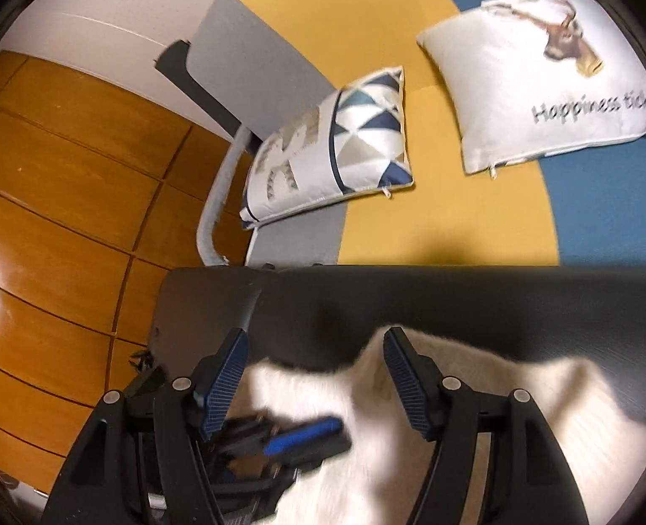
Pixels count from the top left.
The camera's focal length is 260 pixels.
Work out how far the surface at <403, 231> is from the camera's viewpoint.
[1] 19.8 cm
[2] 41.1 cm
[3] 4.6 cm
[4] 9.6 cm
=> 2
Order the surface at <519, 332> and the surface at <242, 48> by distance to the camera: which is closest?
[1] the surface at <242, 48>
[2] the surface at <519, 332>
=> 2
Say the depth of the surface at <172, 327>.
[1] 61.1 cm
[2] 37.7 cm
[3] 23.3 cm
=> 1
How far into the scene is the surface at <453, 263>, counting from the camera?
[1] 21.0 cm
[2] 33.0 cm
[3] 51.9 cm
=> 2
